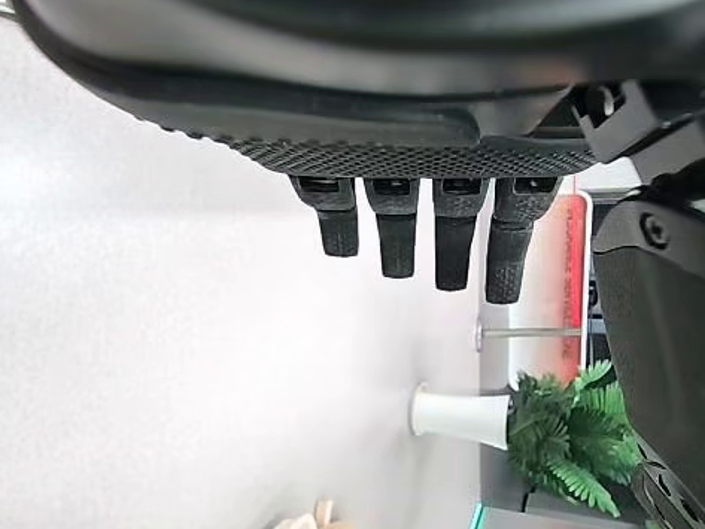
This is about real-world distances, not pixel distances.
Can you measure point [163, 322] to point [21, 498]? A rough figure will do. approximately 32cm
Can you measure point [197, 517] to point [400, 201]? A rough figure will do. approximately 97cm
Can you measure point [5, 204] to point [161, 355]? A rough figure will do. approximately 32cm
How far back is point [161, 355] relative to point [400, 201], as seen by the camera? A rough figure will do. approximately 71cm
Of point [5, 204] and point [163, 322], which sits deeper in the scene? point [163, 322]
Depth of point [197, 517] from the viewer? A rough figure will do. approximately 90cm
